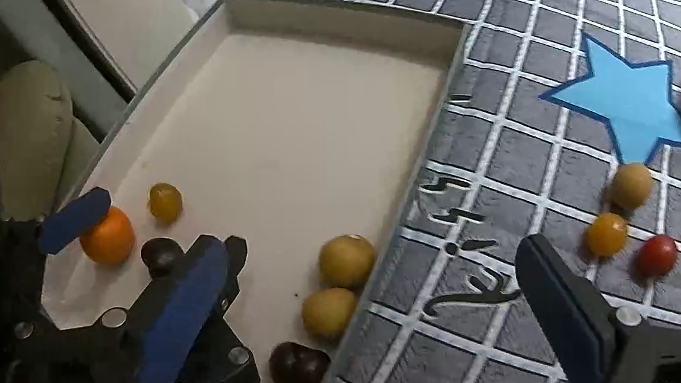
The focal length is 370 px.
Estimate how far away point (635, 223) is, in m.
0.17
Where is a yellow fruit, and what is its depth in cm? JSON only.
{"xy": [605, 237], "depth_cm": 15.3}
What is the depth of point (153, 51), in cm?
87.0
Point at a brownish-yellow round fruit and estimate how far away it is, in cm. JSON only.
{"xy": [347, 259], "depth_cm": 16.2}
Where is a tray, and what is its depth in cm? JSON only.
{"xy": [290, 118], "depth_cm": 24.0}
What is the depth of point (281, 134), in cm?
23.4
